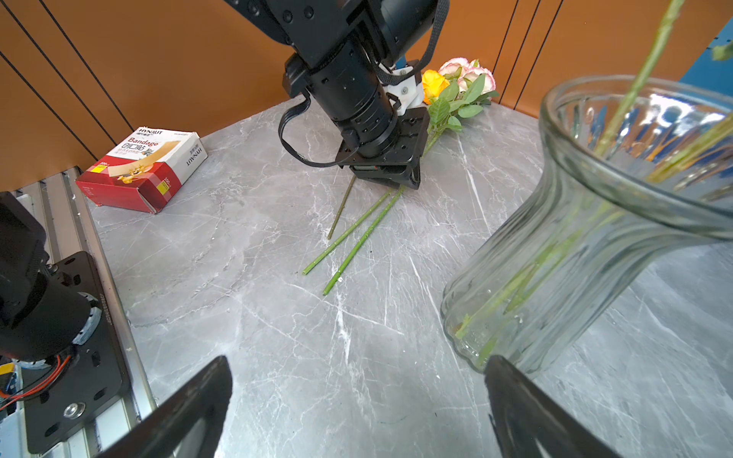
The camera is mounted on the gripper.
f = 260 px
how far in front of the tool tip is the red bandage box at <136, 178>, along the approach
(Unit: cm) 28.5 cm
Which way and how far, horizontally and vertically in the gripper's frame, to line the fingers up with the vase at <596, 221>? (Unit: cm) 10.6 cm to the right, 3.7 cm up
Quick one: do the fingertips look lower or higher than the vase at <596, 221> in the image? lower
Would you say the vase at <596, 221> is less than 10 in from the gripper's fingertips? yep
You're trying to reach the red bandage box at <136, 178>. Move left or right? left
